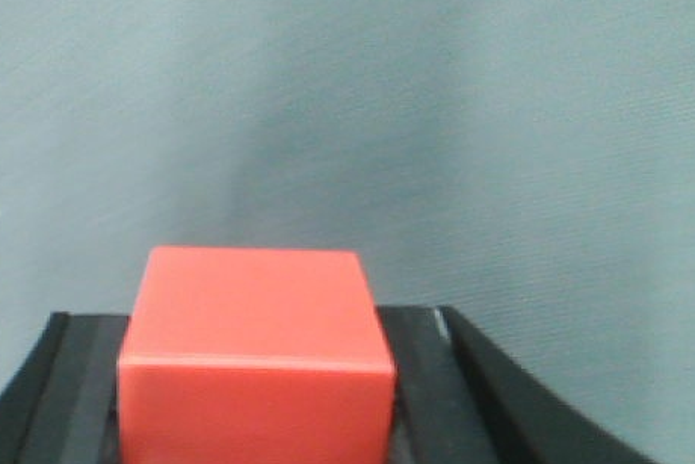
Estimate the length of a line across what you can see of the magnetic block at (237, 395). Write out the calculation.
True size ≈ 3.3 cm
Edges: (120, 395), (392, 395)
Size in pixels = 392 − 120 = 272 px
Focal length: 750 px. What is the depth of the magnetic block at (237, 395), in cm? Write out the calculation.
Distance from the camera = focal length × true size / size in pixels = 750 × 3.3 / 272 = 9.1 cm
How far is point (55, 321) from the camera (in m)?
0.11
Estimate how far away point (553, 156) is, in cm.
22.1
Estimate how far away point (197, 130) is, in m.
0.23
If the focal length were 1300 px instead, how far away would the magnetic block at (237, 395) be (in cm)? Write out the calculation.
Distance from the camera = focal length × true size / size in pixels = 1300 × 3.3 / 272 = 15.8 cm
